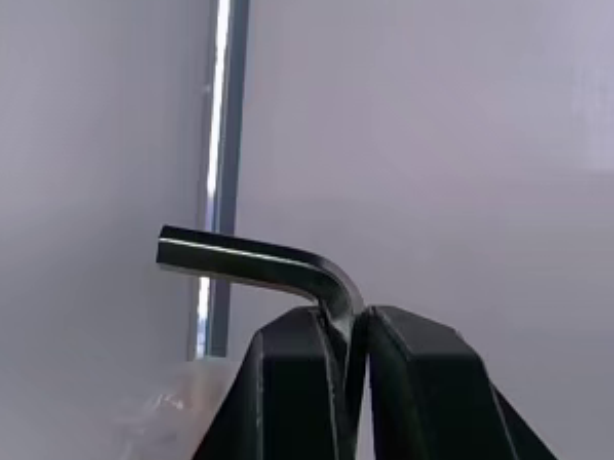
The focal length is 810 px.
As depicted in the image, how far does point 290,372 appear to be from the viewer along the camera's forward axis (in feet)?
0.246

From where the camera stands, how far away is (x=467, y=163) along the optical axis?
2.198ft

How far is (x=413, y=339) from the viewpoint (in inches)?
3.28

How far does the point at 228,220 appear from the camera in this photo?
78.3 cm

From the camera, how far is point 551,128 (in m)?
0.639

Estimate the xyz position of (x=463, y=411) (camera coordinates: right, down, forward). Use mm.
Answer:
(14, 16, 71)

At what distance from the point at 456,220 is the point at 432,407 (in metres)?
0.610

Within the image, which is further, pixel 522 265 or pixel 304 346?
pixel 522 265

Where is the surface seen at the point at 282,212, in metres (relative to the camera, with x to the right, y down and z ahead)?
(-0.024, -0.015, 0.761)

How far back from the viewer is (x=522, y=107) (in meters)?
0.652

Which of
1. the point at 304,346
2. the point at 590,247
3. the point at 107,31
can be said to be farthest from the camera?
the point at 107,31

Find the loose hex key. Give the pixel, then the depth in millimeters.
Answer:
(276,261), 99 millimeters

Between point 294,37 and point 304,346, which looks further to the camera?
point 294,37

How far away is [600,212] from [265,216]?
11.69 inches

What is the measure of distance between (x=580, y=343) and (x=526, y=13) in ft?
0.845

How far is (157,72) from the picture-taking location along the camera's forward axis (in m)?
0.827

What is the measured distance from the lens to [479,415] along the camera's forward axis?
7.1cm
